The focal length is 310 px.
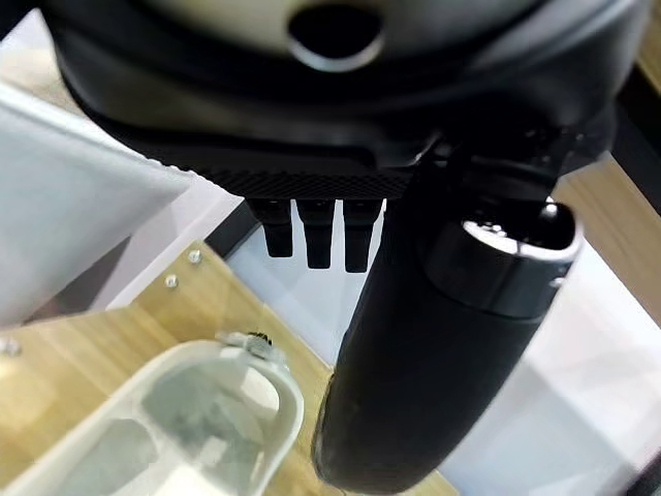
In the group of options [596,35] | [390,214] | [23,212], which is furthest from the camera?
[23,212]

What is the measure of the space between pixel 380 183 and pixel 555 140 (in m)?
0.033

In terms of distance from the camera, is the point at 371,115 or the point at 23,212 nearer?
the point at 371,115

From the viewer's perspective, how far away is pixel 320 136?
0.052 m

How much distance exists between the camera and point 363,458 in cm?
7.4

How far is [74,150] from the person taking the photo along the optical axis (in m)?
0.377

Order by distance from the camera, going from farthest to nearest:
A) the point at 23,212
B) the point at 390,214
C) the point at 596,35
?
the point at 23,212
the point at 390,214
the point at 596,35

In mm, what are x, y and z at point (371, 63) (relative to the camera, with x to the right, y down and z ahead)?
(3, -26, 42)

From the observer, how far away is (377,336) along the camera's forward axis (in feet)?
0.198

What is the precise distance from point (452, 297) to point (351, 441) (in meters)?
0.045

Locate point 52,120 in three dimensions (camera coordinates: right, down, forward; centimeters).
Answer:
(-32.3, -15.3, 34.2)

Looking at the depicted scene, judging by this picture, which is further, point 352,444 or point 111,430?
point 111,430

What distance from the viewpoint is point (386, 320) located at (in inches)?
2.29

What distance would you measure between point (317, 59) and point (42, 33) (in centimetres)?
65.2

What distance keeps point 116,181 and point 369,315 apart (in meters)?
0.513

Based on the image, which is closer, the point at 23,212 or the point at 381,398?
the point at 381,398

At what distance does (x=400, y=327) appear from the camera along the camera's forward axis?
57mm

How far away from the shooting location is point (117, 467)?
0.149 metres

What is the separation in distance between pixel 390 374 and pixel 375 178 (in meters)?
0.041

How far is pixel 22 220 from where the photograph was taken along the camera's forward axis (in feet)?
1.267

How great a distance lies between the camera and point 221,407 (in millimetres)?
214

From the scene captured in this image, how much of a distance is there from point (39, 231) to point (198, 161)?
0.516 metres

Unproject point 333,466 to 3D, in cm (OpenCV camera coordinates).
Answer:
(-0.3, 5.2, 8.0)
